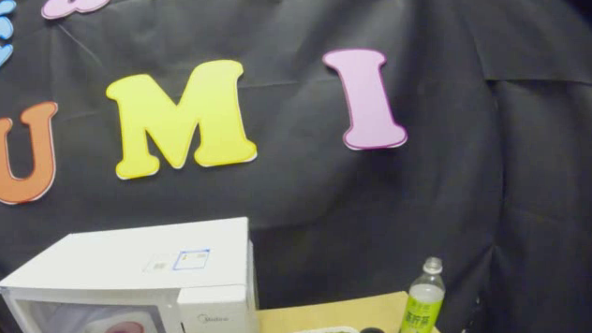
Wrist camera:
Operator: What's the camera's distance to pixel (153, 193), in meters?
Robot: 0.696 meters
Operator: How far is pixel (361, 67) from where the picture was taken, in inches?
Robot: 30.6 inches
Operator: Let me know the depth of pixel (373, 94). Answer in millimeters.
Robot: 777 millimeters
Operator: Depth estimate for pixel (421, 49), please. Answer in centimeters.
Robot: 79.1 centimeters
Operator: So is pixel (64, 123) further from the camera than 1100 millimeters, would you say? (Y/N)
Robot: N
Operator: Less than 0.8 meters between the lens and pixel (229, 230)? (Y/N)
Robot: Y
